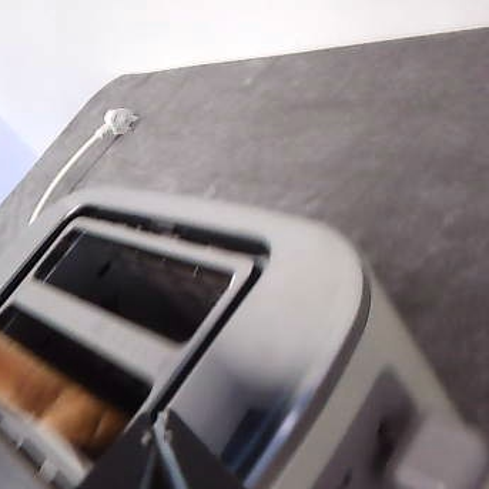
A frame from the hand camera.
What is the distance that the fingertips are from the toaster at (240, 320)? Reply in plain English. From the fingertips, the distance to the toaster comes to 11.3 cm.
